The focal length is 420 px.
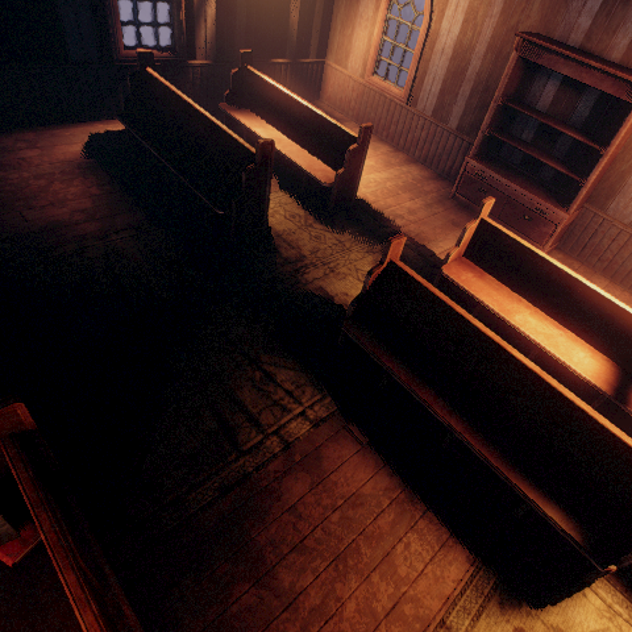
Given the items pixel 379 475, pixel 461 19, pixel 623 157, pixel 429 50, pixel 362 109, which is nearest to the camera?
pixel 379 475

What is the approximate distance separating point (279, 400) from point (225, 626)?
1.69 metres

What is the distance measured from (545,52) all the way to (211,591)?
733cm

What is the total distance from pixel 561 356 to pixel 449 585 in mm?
2542

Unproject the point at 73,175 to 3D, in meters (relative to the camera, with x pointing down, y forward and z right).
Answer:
(-1.93, 6.05, -3.28)

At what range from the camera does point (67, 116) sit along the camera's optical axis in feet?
22.9

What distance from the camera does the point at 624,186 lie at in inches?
230

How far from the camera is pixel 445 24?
275 inches

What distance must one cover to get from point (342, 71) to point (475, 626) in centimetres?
967

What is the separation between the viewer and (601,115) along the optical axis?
574cm

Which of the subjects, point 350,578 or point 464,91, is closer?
point 350,578

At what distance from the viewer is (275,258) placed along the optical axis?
17.8ft

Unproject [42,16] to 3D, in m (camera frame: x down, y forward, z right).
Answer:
(-4.11, 6.05, -3.70)

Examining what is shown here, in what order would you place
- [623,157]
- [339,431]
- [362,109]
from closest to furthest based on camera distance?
[339,431] → [623,157] → [362,109]

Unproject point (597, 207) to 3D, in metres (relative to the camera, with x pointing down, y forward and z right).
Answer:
(-1.72, 6.23, 4.46)

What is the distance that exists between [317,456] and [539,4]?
6.99 meters

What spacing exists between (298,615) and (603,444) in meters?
2.51

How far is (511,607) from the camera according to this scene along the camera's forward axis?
9.93 ft

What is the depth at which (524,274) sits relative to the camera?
15.6 ft

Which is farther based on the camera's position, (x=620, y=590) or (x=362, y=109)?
(x=362, y=109)

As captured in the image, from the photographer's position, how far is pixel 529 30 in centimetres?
604

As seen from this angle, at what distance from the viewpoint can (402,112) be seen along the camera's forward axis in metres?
8.26

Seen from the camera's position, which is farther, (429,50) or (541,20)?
(429,50)
